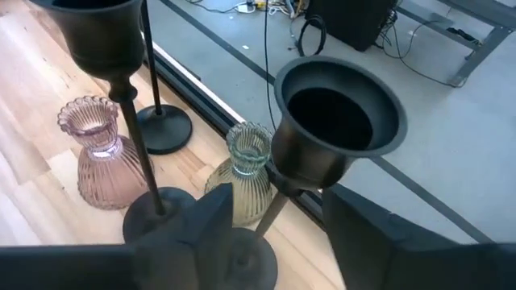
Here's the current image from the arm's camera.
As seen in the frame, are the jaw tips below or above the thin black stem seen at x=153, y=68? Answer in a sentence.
In the frame, the jaw tips are below the thin black stem seen at x=153, y=68.

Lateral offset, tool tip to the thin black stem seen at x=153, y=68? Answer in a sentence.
To line the gripper up with the thin black stem seen at x=153, y=68, it needs to move 102 millimetres left.

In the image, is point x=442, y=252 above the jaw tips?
No.

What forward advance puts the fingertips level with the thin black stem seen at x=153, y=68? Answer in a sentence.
Measured along the approach axis, the fingertips are short of the thin black stem seen at x=153, y=68 by 147 millimetres.

